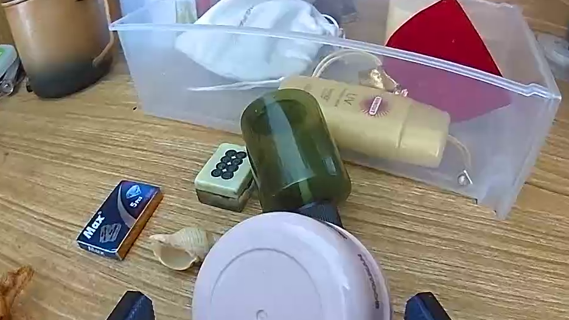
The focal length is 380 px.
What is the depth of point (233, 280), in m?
0.11
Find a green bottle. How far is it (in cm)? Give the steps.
Location: (298, 168)
Opposite edges: (250, 162), (333, 141)
Size in the image = √((333 - 250)² + (162 - 141)²) = 86 px
Real size ≈ 3.8 cm
Depth = focal length × real size / size in the image = 380 × 3.8 / 86 = 16.8 cm
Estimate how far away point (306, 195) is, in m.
0.15
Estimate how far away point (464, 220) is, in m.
0.18
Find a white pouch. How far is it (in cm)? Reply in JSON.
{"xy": [257, 61], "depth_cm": 18.6}
